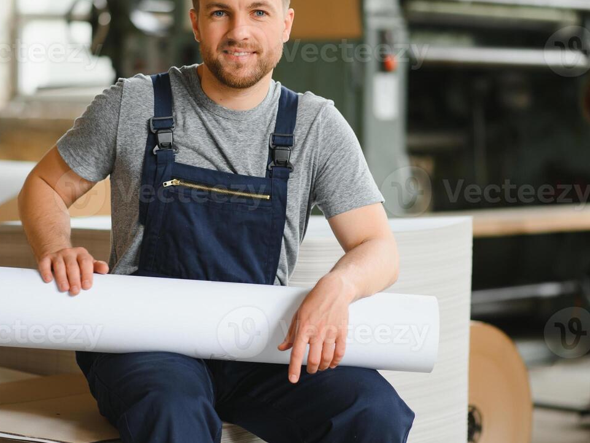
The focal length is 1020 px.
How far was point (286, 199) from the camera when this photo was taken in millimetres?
1934

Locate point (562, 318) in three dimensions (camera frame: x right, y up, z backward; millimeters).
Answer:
(1468, -533, -5604)

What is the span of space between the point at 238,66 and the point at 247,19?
88 mm

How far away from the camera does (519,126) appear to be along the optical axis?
570 centimetres

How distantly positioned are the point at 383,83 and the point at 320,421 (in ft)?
8.83

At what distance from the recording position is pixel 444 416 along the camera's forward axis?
91.0 inches

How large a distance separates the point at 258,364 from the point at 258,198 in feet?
1.02

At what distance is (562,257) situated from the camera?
5.64 metres

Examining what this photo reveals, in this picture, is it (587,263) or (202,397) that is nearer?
(202,397)

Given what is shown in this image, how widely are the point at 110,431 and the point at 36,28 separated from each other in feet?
22.7

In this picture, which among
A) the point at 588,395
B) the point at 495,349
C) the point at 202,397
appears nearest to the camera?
the point at 202,397

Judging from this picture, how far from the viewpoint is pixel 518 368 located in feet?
9.50

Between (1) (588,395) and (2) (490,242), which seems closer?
(1) (588,395)

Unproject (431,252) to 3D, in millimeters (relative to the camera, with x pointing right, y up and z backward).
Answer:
(305, -68, -2265)

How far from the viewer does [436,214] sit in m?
5.05

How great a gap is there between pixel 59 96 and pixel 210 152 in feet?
20.3

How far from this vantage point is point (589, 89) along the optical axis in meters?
4.06

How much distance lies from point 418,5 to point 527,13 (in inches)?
31.2

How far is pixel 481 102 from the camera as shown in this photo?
18.3ft

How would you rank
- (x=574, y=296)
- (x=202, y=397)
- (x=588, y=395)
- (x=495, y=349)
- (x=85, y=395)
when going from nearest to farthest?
(x=202, y=397), (x=85, y=395), (x=495, y=349), (x=588, y=395), (x=574, y=296)

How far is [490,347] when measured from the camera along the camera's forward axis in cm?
283

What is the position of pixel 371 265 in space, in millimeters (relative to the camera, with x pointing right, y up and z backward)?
(141, -80, -1872)

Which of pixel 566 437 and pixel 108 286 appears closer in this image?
pixel 108 286
